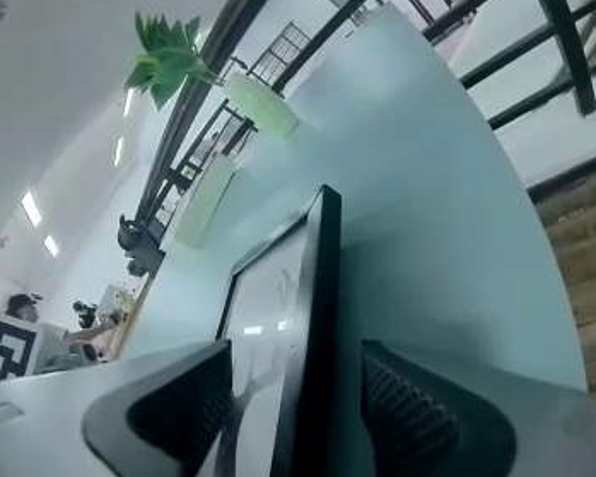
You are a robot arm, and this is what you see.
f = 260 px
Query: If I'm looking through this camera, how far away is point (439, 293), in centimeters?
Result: 9.4 cm
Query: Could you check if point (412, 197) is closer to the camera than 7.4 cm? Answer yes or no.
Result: no
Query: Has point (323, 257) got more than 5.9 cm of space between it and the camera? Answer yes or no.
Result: yes
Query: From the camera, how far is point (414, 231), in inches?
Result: 4.6 in
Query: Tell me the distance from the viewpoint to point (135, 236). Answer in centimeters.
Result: 138.9 cm
